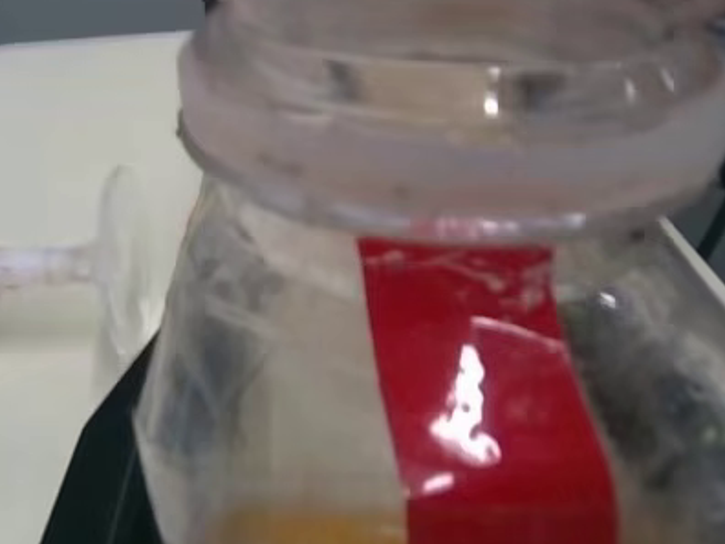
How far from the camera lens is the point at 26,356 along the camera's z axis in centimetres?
25.9

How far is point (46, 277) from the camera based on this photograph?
26.3 cm

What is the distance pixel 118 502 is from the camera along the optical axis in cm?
6.4

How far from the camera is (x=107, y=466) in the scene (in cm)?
6.7
